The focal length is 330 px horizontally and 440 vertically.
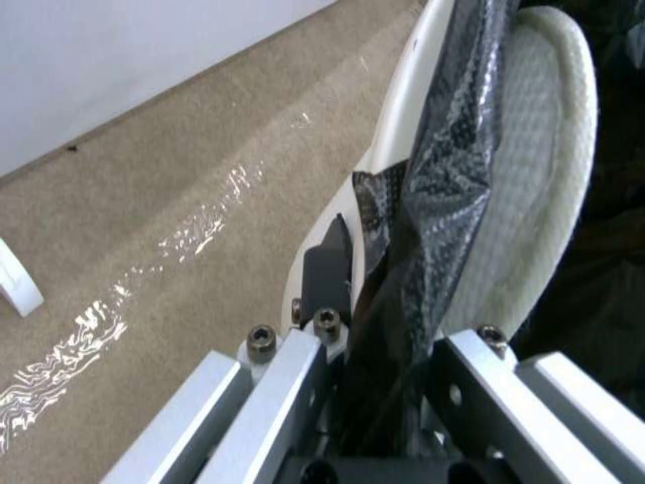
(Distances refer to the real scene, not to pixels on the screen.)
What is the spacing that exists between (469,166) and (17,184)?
23.06 inches

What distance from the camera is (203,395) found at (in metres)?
0.074

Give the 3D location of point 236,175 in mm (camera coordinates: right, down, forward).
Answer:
(-159, -91, 617)

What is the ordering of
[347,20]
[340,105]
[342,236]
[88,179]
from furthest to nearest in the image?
[347,20] → [340,105] → [88,179] → [342,236]

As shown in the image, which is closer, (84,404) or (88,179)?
(84,404)

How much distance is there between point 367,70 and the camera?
3.235ft

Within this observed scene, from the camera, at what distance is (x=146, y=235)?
499 millimetres

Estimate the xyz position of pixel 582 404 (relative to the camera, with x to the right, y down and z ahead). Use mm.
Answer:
(55, 26, 69)

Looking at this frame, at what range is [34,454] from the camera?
13.83 inches

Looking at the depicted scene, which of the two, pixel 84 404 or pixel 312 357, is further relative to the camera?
pixel 84 404

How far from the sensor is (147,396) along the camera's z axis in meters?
0.417

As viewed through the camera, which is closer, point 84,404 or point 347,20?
point 84,404

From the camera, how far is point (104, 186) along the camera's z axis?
1.637ft

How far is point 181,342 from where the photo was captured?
18.14 inches

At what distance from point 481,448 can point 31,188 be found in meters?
0.587

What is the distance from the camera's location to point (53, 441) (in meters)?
0.362

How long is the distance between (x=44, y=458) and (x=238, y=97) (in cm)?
54.6

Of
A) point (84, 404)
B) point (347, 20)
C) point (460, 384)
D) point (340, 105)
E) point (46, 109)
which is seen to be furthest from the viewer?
point (347, 20)

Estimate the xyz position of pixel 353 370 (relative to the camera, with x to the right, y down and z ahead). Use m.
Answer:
(0.009, 0.028, 0.094)

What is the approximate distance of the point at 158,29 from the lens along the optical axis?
0.522m

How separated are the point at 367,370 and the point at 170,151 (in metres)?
0.576

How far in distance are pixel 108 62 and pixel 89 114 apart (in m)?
0.068
